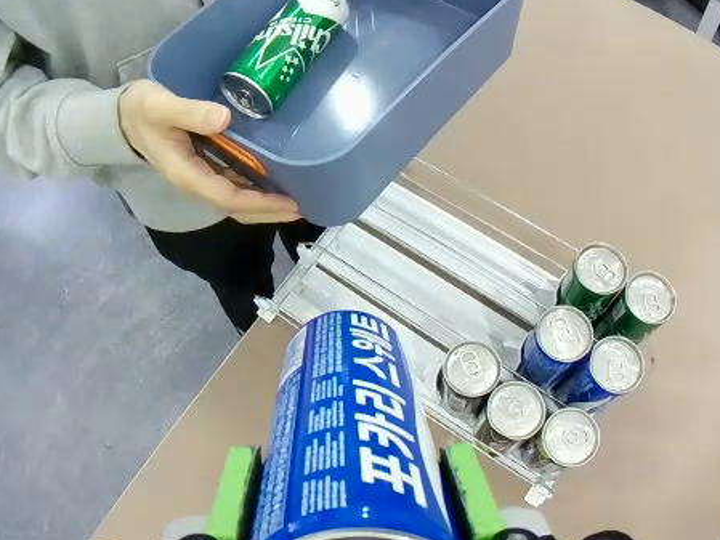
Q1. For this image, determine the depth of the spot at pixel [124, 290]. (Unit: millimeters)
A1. 1707 millimeters.

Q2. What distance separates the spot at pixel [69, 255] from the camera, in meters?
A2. Its depth is about 1.781 meters.

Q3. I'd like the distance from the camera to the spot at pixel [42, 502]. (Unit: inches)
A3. About 56.5 inches.

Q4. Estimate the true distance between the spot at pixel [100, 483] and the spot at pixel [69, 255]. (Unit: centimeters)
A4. I get 77.2 centimeters.

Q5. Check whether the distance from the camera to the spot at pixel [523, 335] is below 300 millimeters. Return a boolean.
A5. false

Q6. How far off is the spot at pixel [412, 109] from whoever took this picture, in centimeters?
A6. Estimated at 39.0 centimeters.

